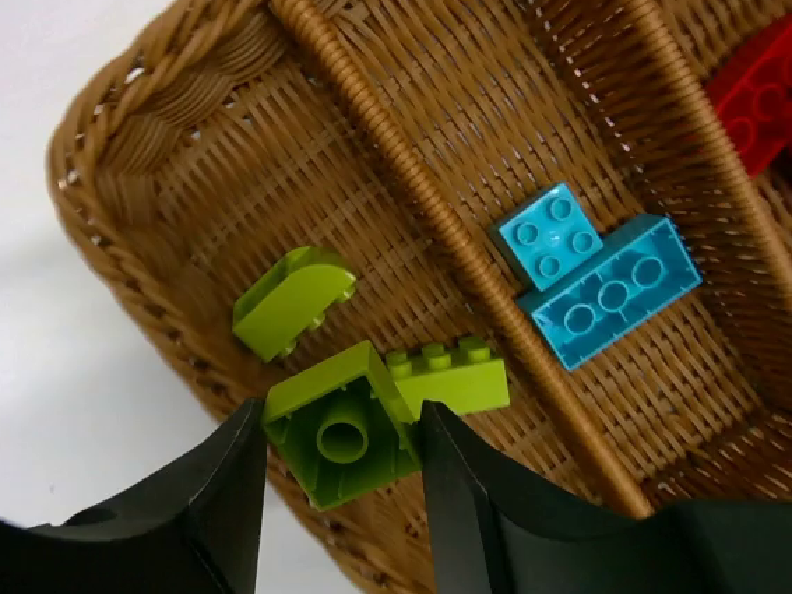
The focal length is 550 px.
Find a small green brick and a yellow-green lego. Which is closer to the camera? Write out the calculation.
Small green brick: at (337, 419), depth ≈ 13.9 cm
Yellow-green lego: at (287, 301), depth ≈ 20.6 cm
Comparison: 13.9 < 20.6
Closer: small green brick
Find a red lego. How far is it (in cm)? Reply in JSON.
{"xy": [750, 91], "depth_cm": 20.3}
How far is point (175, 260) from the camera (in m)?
0.216
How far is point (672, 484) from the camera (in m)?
0.249
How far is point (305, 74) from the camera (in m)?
0.219
